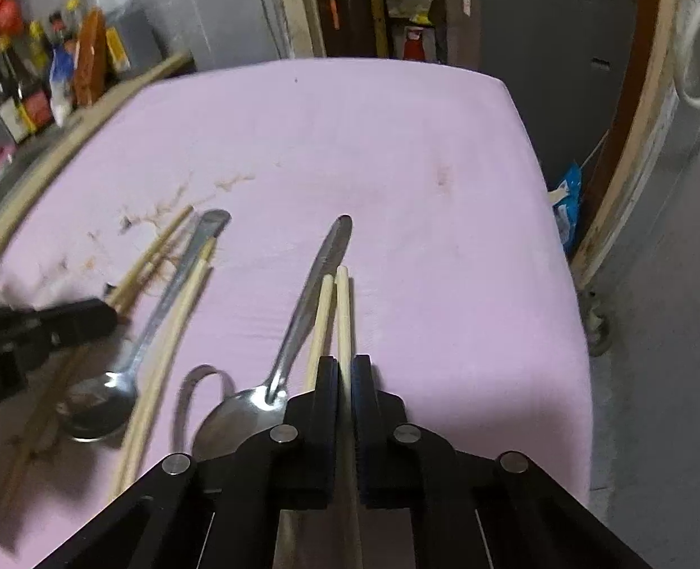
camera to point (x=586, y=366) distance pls 0.119 m
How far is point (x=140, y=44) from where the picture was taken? 0.437 m
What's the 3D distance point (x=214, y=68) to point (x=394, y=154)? 0.574 m
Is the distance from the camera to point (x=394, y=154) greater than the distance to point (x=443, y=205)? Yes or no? yes
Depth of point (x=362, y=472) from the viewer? 0.071 m
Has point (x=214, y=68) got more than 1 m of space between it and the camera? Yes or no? no
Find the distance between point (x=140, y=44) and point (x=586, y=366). 0.757 m
